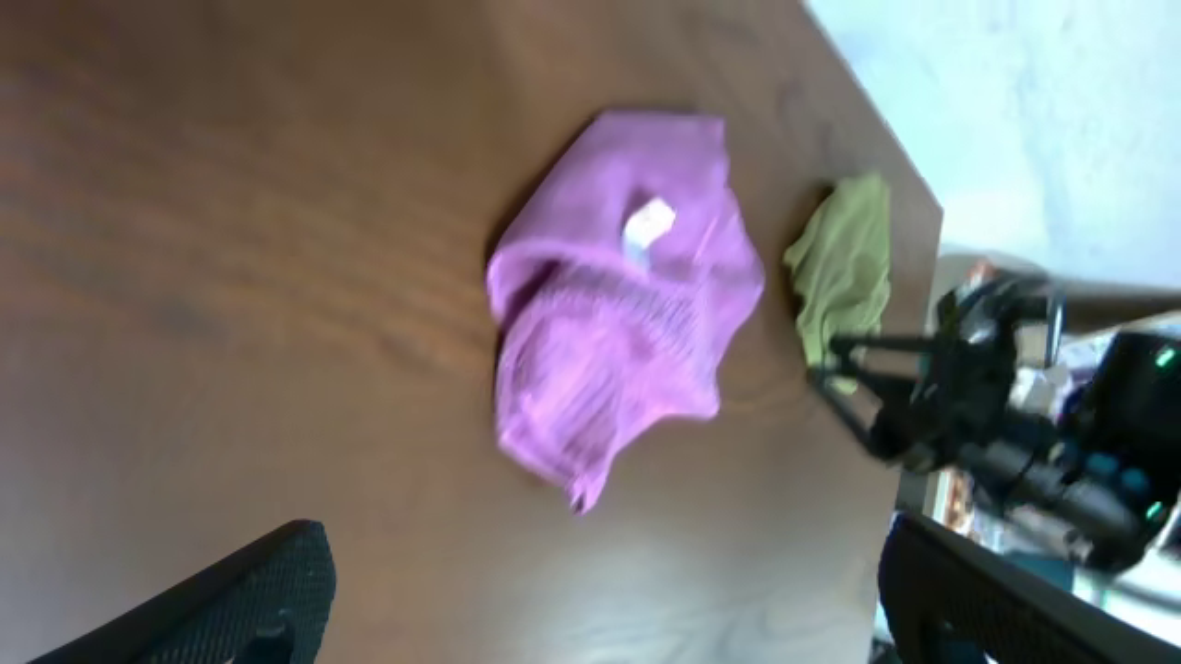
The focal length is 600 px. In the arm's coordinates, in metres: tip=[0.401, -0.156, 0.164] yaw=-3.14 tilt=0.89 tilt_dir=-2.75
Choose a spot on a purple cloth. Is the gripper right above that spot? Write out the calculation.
Purple cloth: pixel (620, 320)
Where the gripper would land: (216, 375)
Gap right in the image ~ 0.160 m
Gap up in the image ~ 0.011 m
Image right, in the arm's axes = (cos(yaw), sin(yaw)) = (cos(-3.14), sin(-3.14)) = (-1.000, -0.002)
Image up, in the arm's axes = (-sin(yaw), cos(yaw)) = (0.002, -1.000)
Move = gap right * image right + gap up * image up = 0.160 * (-1.000, -0.002) + 0.011 * (0.002, -1.000) = (-0.160, -0.011) m
Goal = tip + move = (0.401, -0.156) + (-0.160, -0.011) = (0.241, -0.167) m
Length of the move = sqrt((-0.160)**2 + (-0.011)**2) = 0.160 m
Lined up (within 0.02 m)? 0.160 >= 0.02, so no
